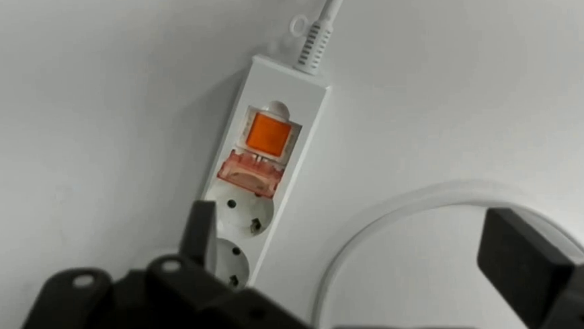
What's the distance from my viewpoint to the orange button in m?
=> ~0.292 m.
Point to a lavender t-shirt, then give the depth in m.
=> Not in frame.
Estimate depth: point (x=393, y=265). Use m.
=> ~0.331 m.
